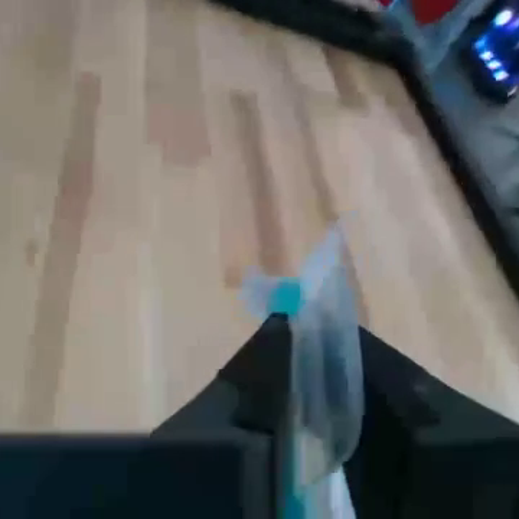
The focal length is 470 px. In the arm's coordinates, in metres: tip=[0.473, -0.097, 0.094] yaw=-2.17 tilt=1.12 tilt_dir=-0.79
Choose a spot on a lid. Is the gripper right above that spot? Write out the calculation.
Lid: pixel (319, 359)
Going straight down, the gripper lands at: (219, 451)
Gap right in the image ≈ -0.007 m (measured in the arm's xy plane; from this camera angle, the point appears right of the landing spot)
Gap up in the image ≈ -0.015 m (measured in the arm's xy plane; from this camera angle, the point appears above the landing spot)
Image right, in the arm's axes = (cos(yaw), sin(yaw)) = (cos(-2.17), sin(-2.17)) = (-0.564, -0.826)
Image up, in the arm's axes = (-sin(yaw), cos(yaw)) = (0.826, -0.564)
Move = gap right × image right + gap up × image up = -0.007 × (-0.564, -0.826) + (-0.015) × (0.826, -0.564) = (-0.008, 0.014) m
Target = tip + move = (0.473, -0.097) + (-0.008, 0.014) = (0.465, -0.083) m
Distance to move = √((-0.008)² + 0.014²) = 0.016 m
Lined up (within 0.02 m)? 0.016 < 0.02, so yes
